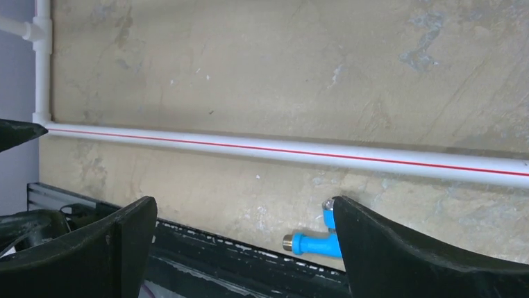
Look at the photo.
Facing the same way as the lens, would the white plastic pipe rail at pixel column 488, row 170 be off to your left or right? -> right
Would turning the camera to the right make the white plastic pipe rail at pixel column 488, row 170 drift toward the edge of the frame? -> no
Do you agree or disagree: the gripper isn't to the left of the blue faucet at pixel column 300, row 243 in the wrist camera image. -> disagree
